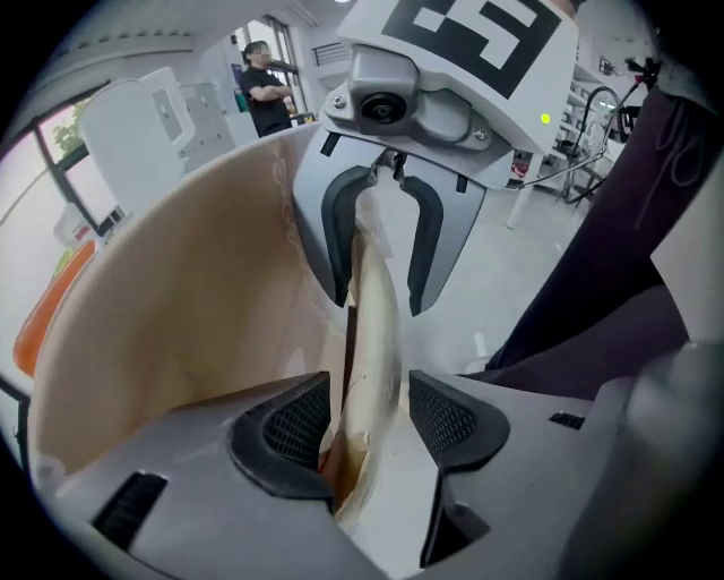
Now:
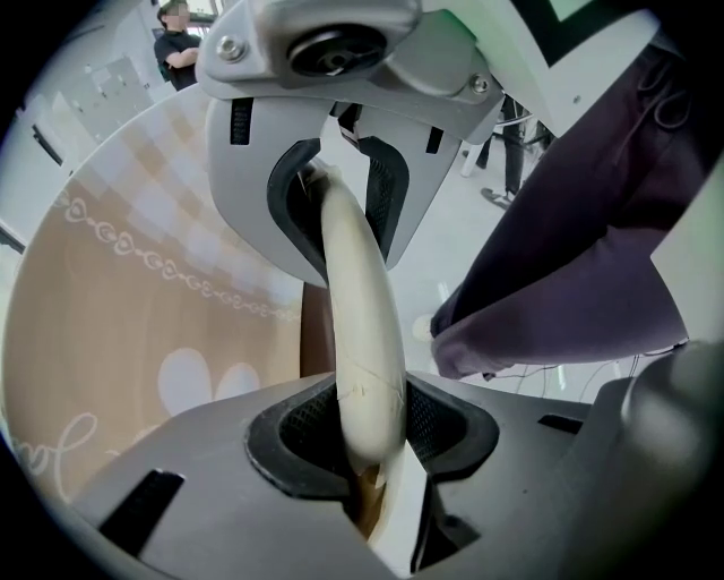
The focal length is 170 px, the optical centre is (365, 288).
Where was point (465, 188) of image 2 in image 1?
[511, 240]
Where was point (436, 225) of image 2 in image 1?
[486, 275]
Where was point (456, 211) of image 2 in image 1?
[504, 262]
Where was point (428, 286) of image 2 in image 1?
[478, 333]
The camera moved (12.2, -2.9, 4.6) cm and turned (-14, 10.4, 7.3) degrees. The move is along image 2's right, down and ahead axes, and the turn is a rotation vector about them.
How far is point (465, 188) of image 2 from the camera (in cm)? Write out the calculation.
Same point in image 1: (511, 240)
Lens distortion: too large to triangulate
Depth ~ 106.7 cm
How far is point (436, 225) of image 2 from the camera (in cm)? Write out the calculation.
Same point in image 1: (486, 275)
Lens distortion: too large to triangulate
Depth ~ 95.9 cm
